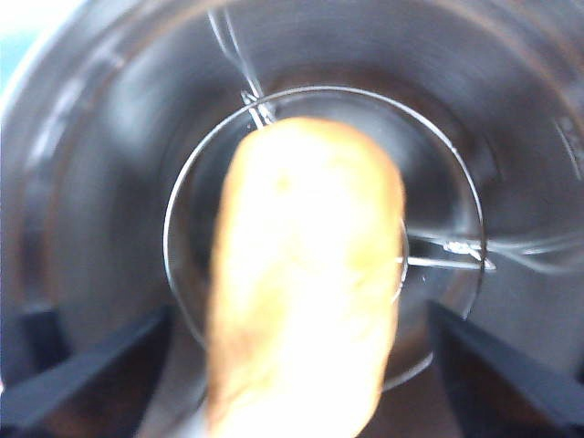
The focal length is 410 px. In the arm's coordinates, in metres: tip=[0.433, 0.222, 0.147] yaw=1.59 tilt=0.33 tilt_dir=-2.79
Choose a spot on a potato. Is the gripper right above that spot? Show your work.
Potato: at (306, 275)
Spot straight below the gripper: (302, 316)
Offset right in the picture ≈ 0.003 m
Offset up in the picture ≈ 0.018 m
Picture right, in the arm's axes = (cos(yaw), sin(yaw)) = (cos(1.59), sin(1.59)) = (-0.019, 1.000)
Picture up, in the arm's axes = (-sin(yaw), cos(yaw)) = (-1.000, -0.019)
Move = offset right × picture right + offset up × picture up = 0.003 × (-0.019, 1.000) + 0.018 × (-1.000, -0.019) = (-0.018, 0.003) m
New position = tip + move = (0.433, 0.222) + (-0.018, 0.003) = (0.415, 0.225) m
Length of the move = √((-0.018)² + 0.003²) = 0.018 m
Lined up (within 0.02 m)? 0.018 < 0.02, so yes
